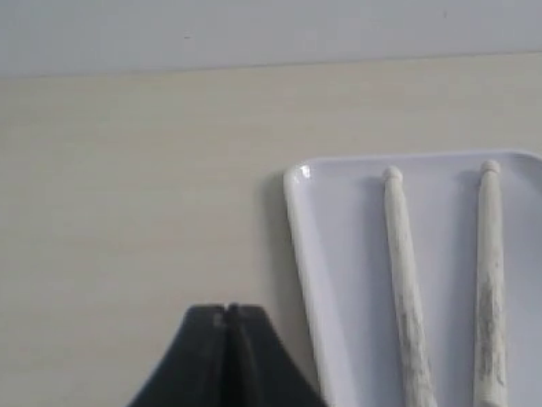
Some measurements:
In this picture, how far from the camera is the spot at pixel x=62, y=308? -> about 38.7 cm
Does the camera see the spot at pixel x=116, y=128 from a shorter distance than the spot at pixel x=28, y=212? Answer yes or no. -> no
Does the spot at pixel x=308, y=267 lie beyond 60 cm of the camera? Answer yes or no. -> no
